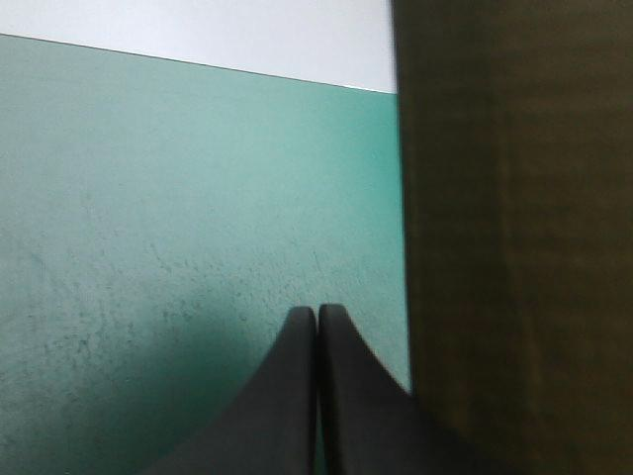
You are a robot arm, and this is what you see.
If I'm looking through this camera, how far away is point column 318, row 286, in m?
0.582 m
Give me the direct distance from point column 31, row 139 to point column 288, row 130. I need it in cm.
32.8 cm
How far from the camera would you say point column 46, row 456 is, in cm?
35.7 cm
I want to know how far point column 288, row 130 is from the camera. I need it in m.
0.696 m
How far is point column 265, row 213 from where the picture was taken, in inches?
23.3 in
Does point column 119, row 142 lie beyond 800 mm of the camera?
no
